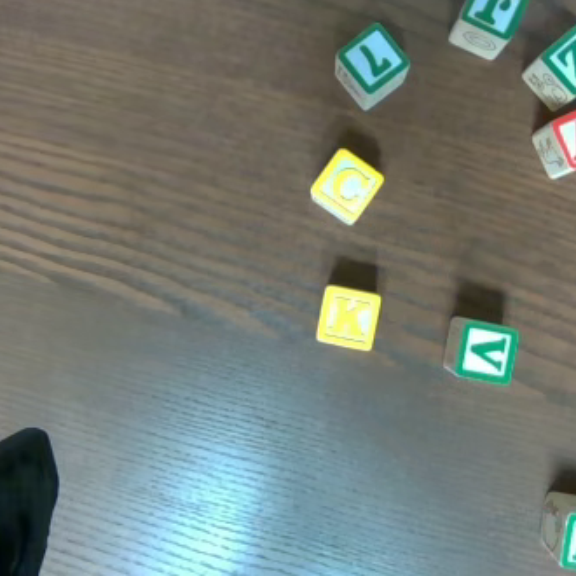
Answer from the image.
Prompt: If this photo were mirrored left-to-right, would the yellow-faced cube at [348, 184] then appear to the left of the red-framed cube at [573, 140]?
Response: no

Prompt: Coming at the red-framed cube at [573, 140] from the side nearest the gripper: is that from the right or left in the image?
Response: left

